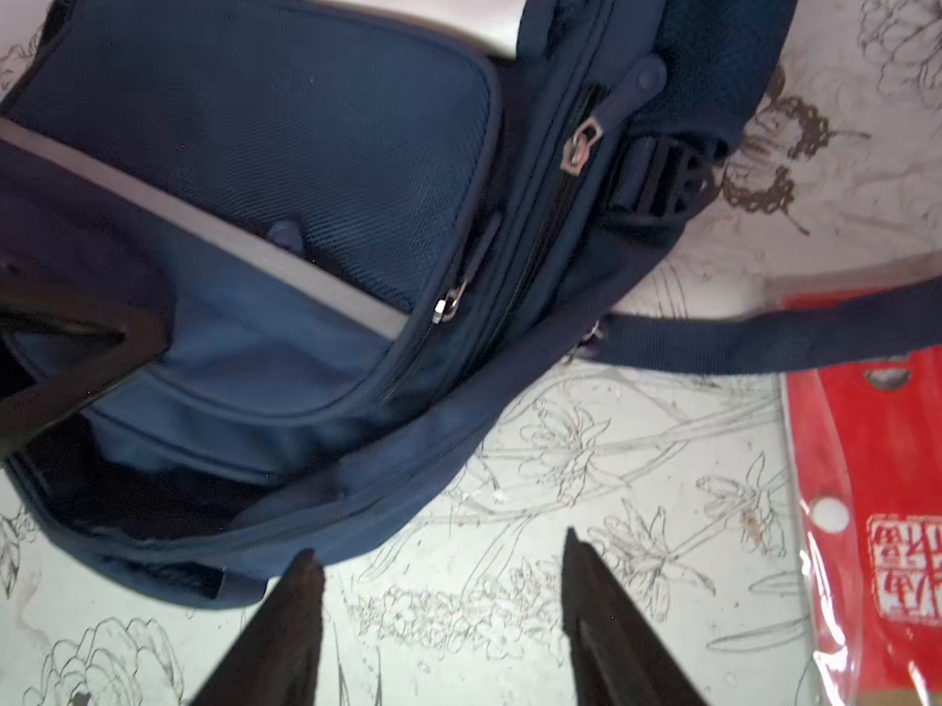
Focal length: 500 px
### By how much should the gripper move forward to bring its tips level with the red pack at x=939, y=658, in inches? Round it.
about 2 inches

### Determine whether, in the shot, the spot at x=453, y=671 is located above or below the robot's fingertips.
below

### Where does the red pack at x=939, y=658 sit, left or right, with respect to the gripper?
right

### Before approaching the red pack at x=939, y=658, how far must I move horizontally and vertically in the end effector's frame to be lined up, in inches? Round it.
right: 7 inches and down: 4 inches

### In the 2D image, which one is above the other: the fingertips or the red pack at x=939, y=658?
the fingertips

